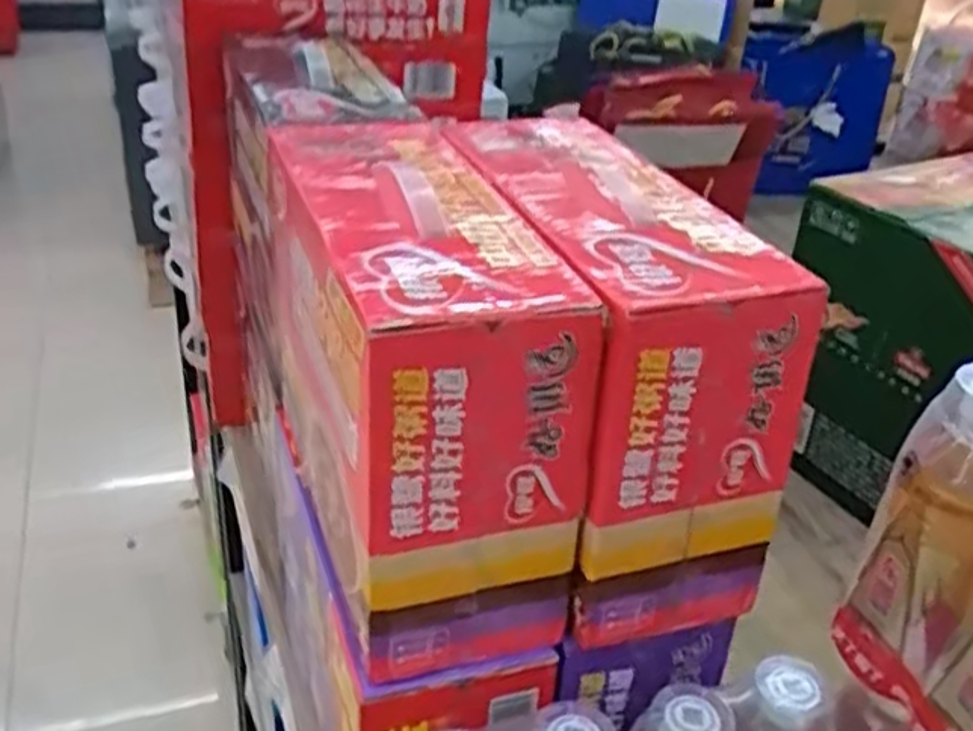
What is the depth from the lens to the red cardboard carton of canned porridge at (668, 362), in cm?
58.0
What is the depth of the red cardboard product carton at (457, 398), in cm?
56.7
